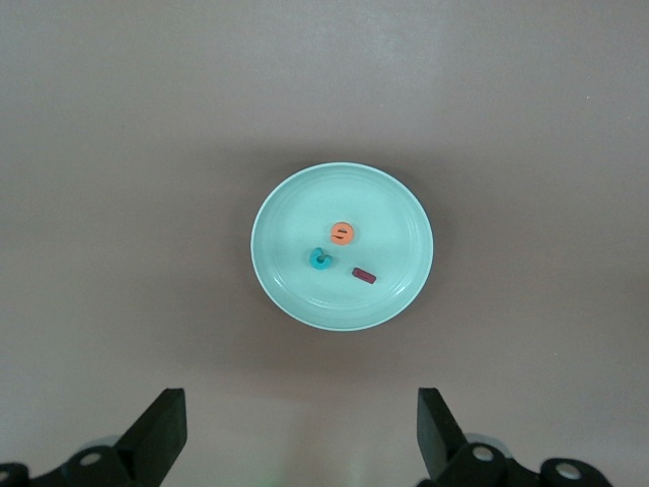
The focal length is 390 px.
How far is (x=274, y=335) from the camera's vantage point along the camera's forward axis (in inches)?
19.81

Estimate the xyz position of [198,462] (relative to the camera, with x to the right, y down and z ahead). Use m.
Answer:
(-0.198, 0.327, 0.595)

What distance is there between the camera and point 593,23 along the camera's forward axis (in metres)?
0.360

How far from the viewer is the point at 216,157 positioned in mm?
422

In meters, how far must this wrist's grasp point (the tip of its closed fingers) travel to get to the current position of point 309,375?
0.376

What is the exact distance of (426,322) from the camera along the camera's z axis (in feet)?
1.593

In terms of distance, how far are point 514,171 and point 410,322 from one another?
21.0cm

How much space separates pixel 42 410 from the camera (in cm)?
57.0

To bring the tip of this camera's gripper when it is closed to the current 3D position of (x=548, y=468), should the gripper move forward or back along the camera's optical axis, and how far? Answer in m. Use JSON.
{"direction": "back", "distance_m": 0.067}

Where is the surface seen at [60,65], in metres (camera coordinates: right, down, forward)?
(-0.271, -0.185, 0.394)

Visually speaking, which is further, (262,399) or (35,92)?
(262,399)

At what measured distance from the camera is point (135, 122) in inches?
16.22

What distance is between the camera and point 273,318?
0.494 m

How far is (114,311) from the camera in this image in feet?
1.644

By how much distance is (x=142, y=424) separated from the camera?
121 millimetres

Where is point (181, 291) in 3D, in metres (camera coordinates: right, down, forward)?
(-0.182, 0.054, 0.486)

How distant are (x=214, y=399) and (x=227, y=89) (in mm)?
405

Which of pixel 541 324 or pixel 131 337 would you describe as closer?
pixel 541 324

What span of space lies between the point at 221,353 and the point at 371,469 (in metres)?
0.289

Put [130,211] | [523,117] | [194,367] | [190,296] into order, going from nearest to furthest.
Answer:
[523,117] → [130,211] → [190,296] → [194,367]

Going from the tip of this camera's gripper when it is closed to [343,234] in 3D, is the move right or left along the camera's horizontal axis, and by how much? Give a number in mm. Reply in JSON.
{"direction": "right", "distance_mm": 28}

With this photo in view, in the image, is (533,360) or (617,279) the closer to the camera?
(617,279)

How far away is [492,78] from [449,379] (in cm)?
36.5

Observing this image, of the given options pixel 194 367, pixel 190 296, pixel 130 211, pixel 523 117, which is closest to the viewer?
pixel 523 117

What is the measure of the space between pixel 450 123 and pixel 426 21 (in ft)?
0.318

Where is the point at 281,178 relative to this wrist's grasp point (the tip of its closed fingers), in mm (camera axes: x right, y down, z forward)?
(-40, -138, 263)

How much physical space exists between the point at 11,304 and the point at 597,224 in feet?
2.353
